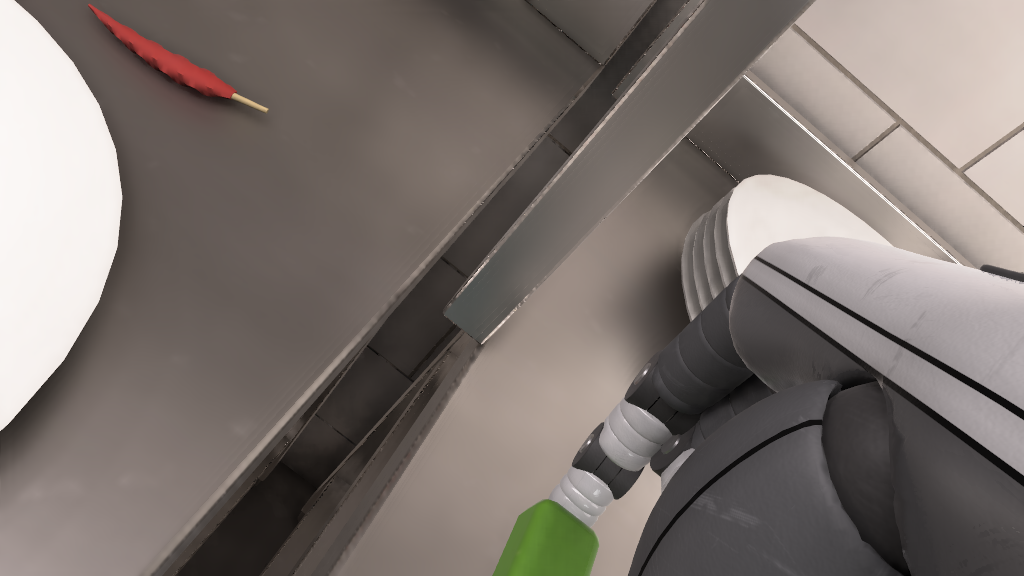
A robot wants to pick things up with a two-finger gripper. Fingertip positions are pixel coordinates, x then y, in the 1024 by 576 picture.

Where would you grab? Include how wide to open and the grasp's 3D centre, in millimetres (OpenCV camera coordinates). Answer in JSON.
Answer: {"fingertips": [[152, 90], [197, 58]], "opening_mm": 35, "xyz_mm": [-148, -94, 297]}

